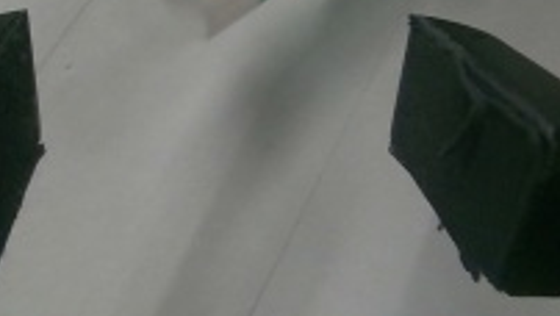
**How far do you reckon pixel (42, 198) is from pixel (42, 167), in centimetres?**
Somewhere around 0.9 centimetres.

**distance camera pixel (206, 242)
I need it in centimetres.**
Its depth is about 15.7 centimetres.

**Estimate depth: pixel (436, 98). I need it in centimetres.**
9.8 centimetres from the camera.

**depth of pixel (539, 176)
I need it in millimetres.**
About 80 millimetres.

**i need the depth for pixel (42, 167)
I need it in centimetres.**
Pixel (42, 167) sits about 16.4 centimetres away.

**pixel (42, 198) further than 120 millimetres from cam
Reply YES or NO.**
YES

